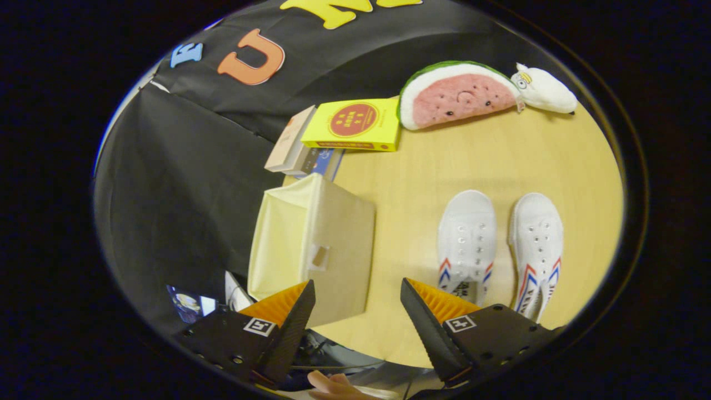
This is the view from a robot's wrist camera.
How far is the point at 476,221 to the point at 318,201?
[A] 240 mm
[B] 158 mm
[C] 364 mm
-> [A] 240 mm
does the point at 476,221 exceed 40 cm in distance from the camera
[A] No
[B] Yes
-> [A] No
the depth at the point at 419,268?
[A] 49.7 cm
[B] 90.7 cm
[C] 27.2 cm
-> [C] 27.2 cm
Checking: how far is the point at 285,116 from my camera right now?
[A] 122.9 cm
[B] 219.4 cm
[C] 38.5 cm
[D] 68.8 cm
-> [D] 68.8 cm
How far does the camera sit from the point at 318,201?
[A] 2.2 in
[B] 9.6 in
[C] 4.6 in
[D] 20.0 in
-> [B] 9.6 in
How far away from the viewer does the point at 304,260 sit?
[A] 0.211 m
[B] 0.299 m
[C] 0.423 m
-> [A] 0.211 m
